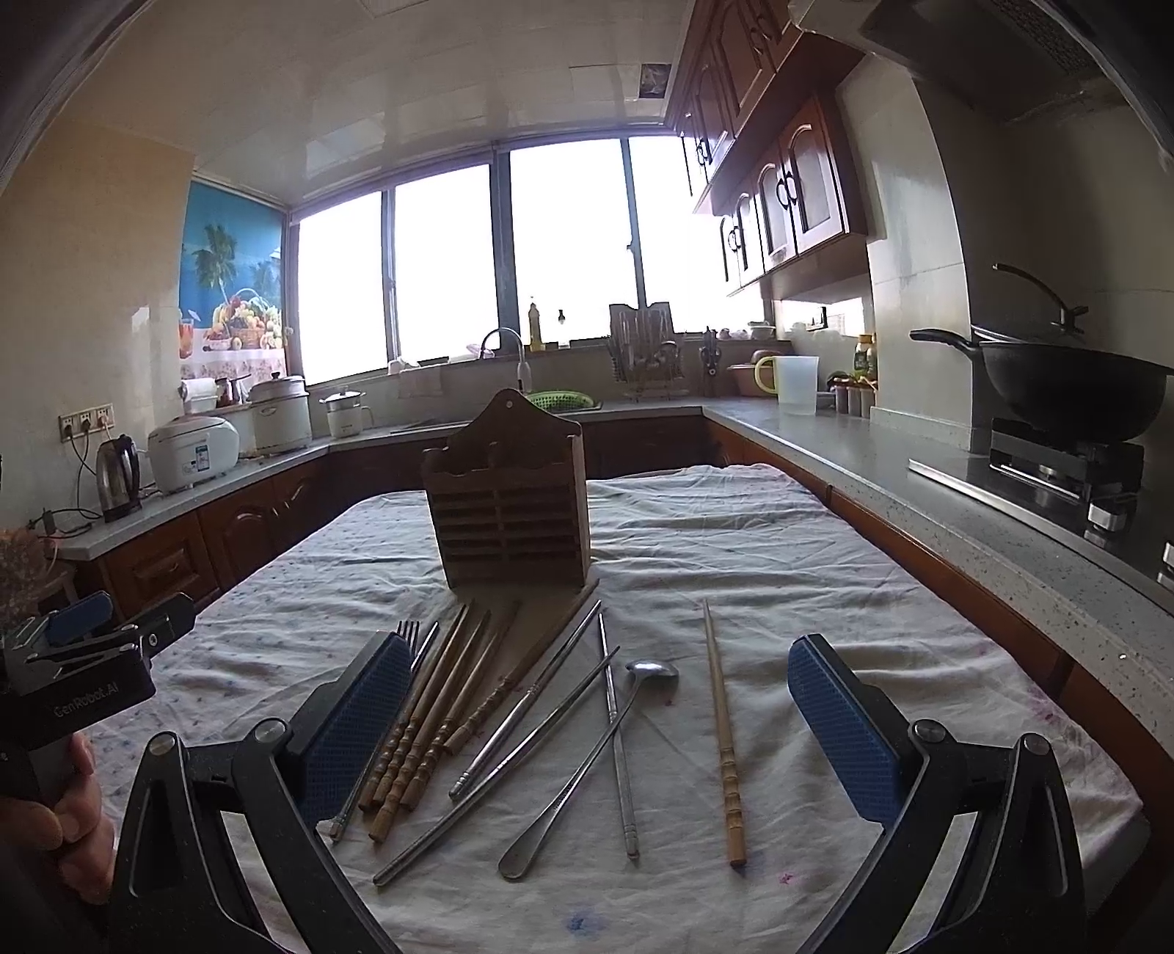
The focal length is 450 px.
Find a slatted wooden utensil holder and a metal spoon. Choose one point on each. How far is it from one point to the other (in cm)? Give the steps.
Slatted wooden utensil holder: pixel (507, 485), depth: about 40.3 cm
Metal spoon: pixel (519, 856), depth: about 15.6 cm
Offset across the image: about 18.1 cm
Depth offset = 40.3 - 15.6 = 24.7 cm
Distance = sqrt(offset across the image^2 + depth offset^2) = sqrt(18.1^2 + 24.7^2) = 30.6 cm
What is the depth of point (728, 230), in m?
1.67
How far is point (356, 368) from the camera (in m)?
2.19
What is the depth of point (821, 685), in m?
0.09
